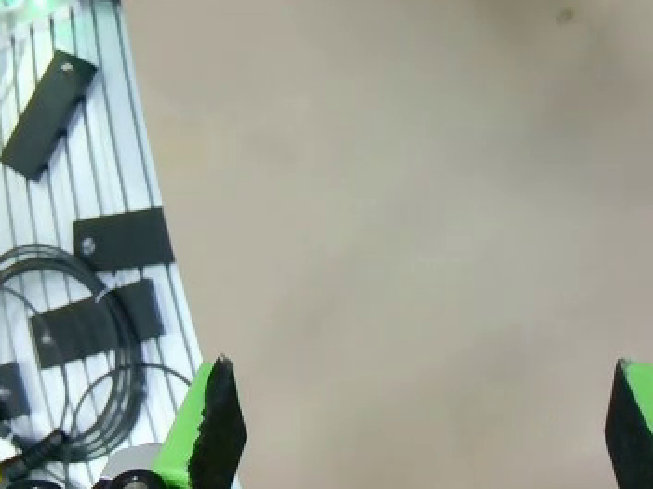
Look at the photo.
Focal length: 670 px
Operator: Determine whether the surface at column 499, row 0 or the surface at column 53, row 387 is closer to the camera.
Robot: Measured from the camera, the closer of the surface at column 499, row 0 and the surface at column 53, row 387 is the surface at column 499, row 0.
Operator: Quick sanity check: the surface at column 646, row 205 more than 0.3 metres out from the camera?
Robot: Yes
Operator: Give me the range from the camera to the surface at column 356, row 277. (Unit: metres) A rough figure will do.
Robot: The estimated depth of the surface at column 356, row 277 from the camera is 0.50 metres.
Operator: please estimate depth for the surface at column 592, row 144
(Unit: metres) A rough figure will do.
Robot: The surface at column 592, row 144 is at a depth of 0.48 metres.
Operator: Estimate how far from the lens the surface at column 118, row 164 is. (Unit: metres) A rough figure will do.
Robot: The camera is separated from the surface at column 118, row 164 by 0.71 metres.
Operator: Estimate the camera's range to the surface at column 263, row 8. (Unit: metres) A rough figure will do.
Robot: The depth of the surface at column 263, row 8 is 0.55 metres.
